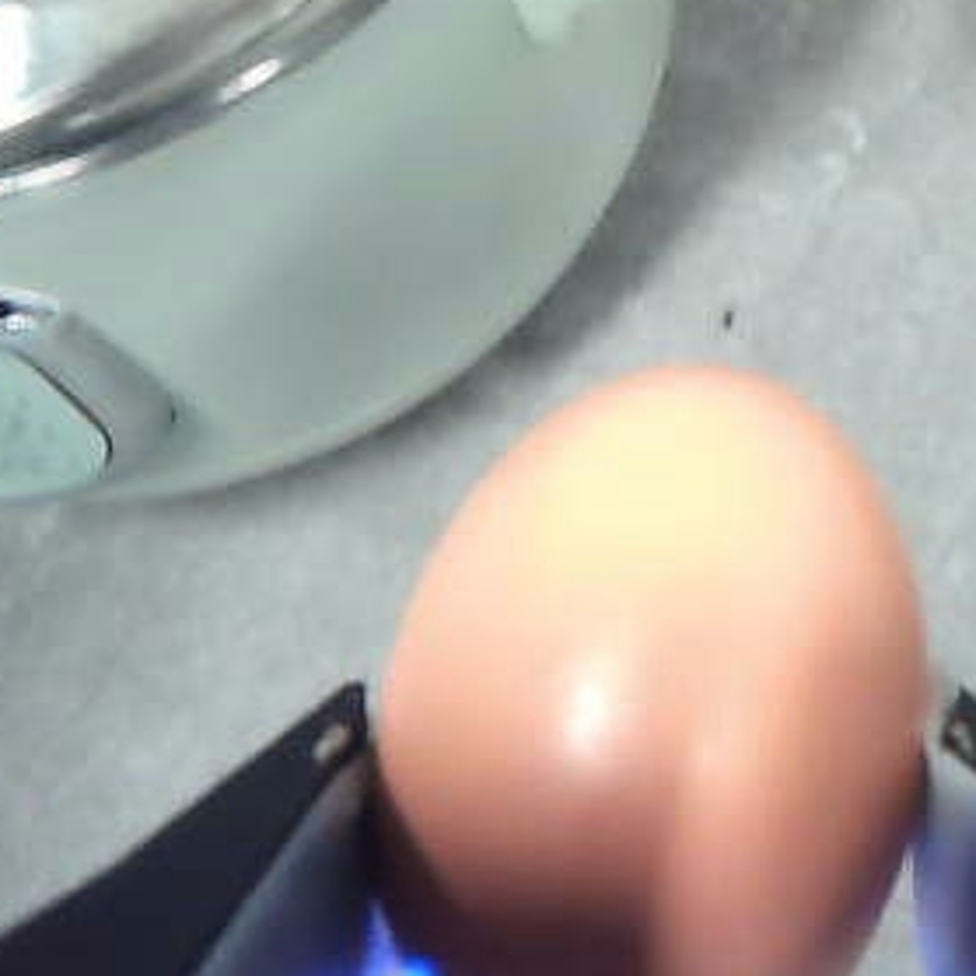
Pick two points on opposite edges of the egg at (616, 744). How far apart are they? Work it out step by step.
Real span ≈ 4.0 cm
Edges: (374, 736), (920, 756)
Apparent span = sqrt((920 - 374)^2 + (756 - 736)^2) = 546 px
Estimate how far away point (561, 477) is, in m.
0.117
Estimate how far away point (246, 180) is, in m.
0.256
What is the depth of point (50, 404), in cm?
28.0
